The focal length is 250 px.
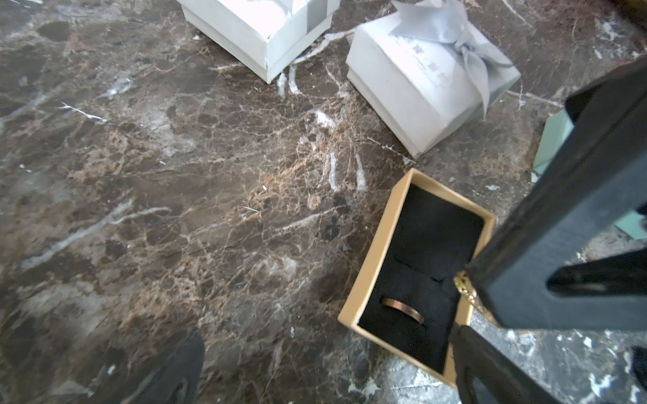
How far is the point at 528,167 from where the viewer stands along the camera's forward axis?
0.172 meters

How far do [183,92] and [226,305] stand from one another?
0.389ft

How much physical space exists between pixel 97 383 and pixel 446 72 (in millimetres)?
210

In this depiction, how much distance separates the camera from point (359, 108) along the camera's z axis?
0.545 ft

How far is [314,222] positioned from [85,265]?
0.350 feet

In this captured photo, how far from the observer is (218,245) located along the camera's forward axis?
125 millimetres

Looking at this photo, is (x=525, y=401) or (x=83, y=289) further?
(x=83, y=289)

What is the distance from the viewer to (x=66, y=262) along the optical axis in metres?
0.114

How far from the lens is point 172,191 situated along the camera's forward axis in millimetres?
131

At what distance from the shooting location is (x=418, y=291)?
0.377ft

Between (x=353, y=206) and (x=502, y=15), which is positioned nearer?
(x=353, y=206)

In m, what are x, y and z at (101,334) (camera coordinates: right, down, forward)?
(-0.094, 0.053, 0.107)

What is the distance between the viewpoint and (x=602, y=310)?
2.54 inches

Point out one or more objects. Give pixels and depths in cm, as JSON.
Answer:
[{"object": "box", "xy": [380, 248], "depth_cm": 11.6}]

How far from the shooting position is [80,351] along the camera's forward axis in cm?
10.4

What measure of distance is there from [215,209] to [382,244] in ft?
0.283

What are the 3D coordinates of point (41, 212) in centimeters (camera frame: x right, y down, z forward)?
(-13.3, 0.5, 11.9)

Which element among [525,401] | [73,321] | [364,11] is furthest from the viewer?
[364,11]
